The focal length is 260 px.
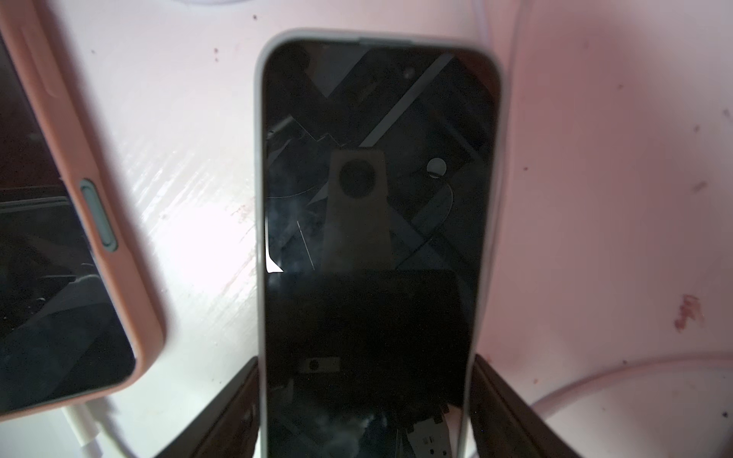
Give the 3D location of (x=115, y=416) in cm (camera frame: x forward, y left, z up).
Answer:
(9.6, 9.2, -6.7)

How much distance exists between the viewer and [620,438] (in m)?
0.116

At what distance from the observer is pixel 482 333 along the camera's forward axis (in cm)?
10.1

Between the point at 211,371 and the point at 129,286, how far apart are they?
0.040 metres

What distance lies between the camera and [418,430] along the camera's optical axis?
88 millimetres

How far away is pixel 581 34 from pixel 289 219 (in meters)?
0.111

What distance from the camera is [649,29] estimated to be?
8.7cm

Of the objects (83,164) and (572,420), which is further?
(572,420)

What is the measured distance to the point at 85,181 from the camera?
0.075 meters

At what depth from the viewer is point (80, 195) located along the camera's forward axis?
0.073 m

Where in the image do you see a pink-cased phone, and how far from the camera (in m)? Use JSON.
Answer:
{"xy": [60, 258], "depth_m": 0.075}

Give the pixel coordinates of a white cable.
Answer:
[84,430]

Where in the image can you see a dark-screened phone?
[376, 237]

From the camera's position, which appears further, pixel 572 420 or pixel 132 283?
pixel 572 420

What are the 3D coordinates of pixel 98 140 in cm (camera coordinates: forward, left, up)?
(7.9, 8.2, 2.4)

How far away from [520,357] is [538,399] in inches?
0.84

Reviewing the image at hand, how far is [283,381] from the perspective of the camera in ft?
0.277

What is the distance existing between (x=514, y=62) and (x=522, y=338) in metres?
0.096

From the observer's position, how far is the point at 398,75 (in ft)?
0.254
